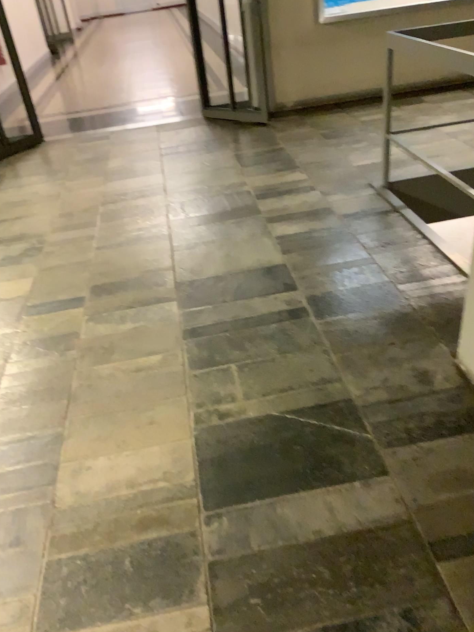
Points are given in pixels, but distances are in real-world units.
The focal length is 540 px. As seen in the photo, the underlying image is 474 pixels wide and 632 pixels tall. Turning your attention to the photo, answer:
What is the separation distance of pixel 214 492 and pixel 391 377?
78 cm

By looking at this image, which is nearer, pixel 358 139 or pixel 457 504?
pixel 457 504

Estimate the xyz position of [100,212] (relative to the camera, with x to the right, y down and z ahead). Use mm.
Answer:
(-938, -706, 3683)

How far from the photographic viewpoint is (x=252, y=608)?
4.41ft

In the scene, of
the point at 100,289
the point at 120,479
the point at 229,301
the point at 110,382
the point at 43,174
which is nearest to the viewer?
the point at 120,479

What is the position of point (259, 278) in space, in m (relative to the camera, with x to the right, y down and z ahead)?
(0.11, -0.19, 2.70)

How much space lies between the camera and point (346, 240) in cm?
294

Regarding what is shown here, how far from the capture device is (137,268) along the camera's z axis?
2.94 metres

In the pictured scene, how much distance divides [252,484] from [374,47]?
4547mm

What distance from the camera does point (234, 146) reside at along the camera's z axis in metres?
4.63

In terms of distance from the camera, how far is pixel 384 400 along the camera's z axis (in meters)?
1.90

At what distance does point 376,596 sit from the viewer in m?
1.34

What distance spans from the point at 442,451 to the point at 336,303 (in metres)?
0.91

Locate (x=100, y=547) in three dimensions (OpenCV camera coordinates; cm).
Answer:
(-39, 66, 155)

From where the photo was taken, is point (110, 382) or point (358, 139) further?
point (358, 139)

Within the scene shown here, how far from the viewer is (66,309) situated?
2.68 meters

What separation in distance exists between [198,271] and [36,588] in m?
1.71

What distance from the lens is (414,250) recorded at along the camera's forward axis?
108 inches

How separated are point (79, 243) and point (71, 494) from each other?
1943 millimetres

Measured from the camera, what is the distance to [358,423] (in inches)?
71.8

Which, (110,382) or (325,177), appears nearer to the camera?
(110,382)

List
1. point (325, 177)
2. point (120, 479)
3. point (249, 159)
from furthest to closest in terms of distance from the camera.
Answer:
point (249, 159) > point (325, 177) > point (120, 479)

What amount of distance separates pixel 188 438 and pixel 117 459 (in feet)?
0.81
